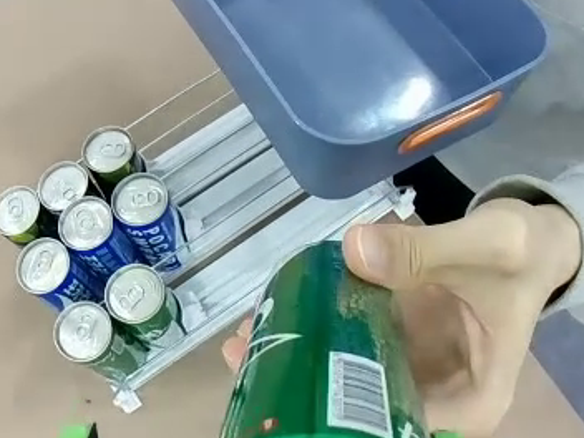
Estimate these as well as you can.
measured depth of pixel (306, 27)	18.3in
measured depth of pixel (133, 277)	19.2in
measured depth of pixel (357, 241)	8.5in
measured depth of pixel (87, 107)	28.5in
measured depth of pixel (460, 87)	17.6in
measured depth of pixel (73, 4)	31.4in
